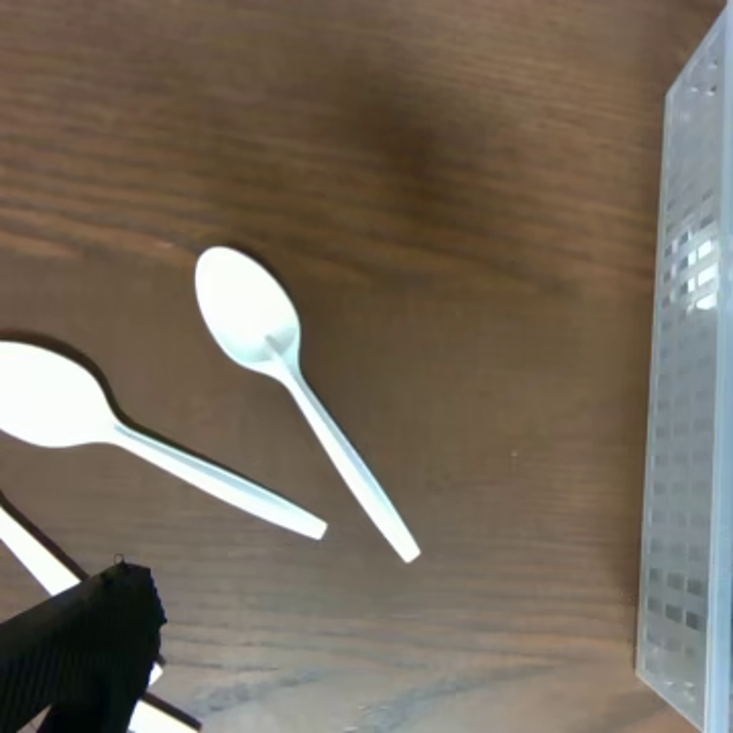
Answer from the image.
How far is it, along the gripper's heading, from the fingertips to the white spoon at (245, 304)?
(a) 30.8 cm (b) 15.5 cm (c) 21.9 cm (d) 11.1 cm
c
Is the white spoon at (245, 304) left or right of the gripper, and by how much?
(a) right by 10.1 cm (b) left by 10.1 cm
b
